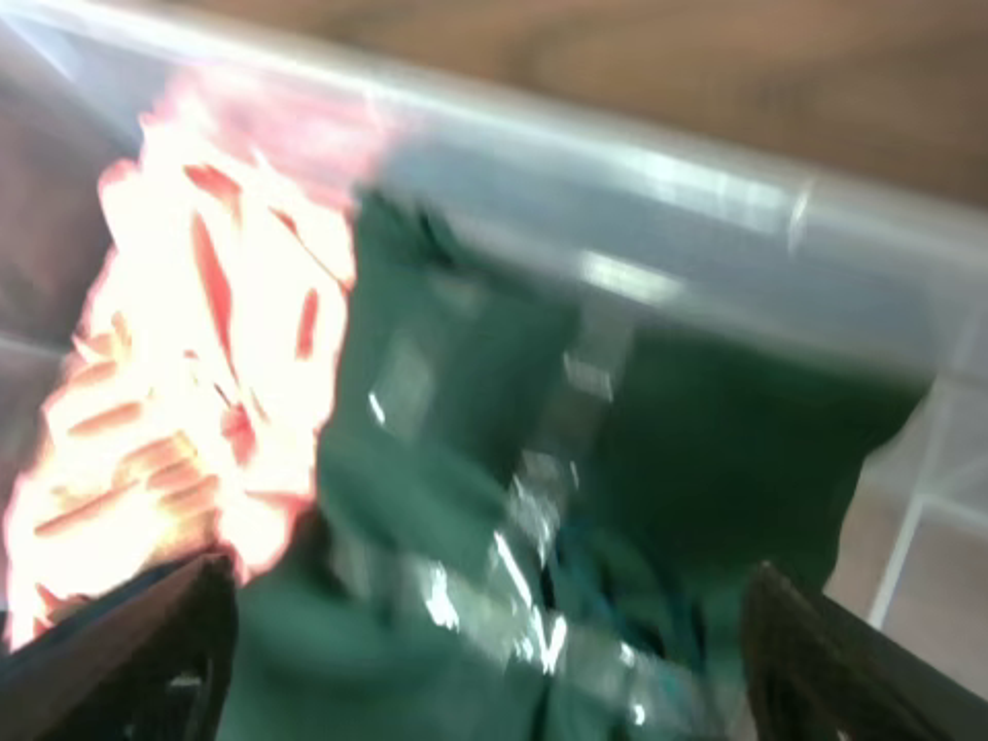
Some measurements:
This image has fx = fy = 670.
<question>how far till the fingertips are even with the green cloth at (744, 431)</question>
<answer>about 7.2 centimeters</answer>
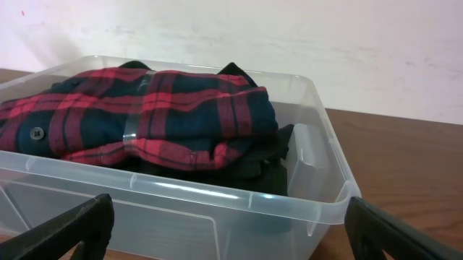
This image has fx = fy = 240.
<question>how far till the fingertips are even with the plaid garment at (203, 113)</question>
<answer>about 13.5 centimeters</answer>
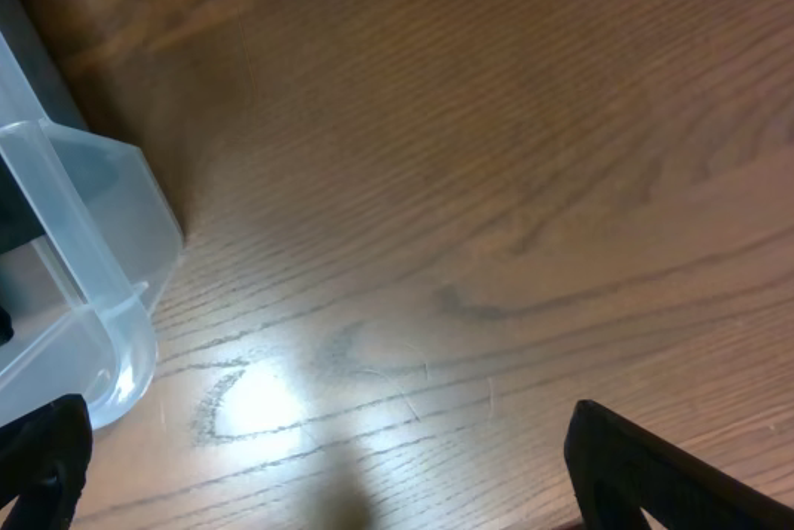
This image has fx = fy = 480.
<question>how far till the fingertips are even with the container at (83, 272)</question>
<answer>about 5.3 centimeters</answer>
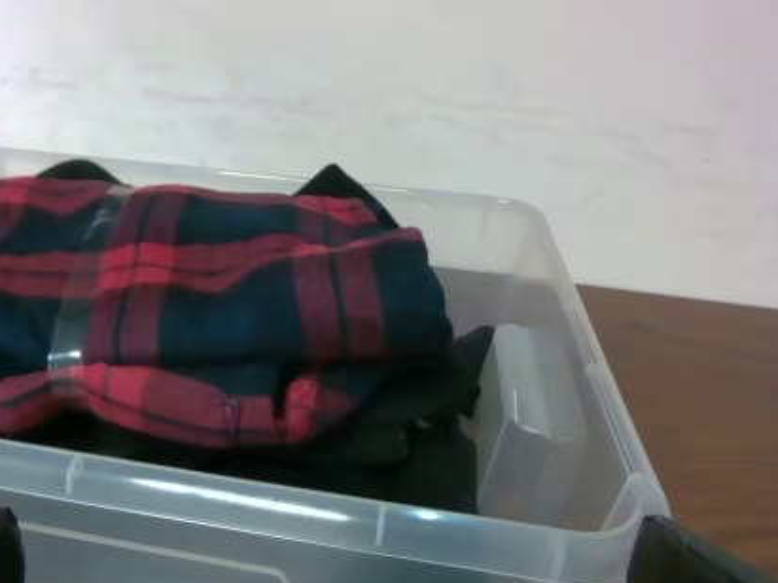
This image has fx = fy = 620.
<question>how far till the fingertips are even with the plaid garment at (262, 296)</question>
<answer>about 13.5 centimeters</answer>
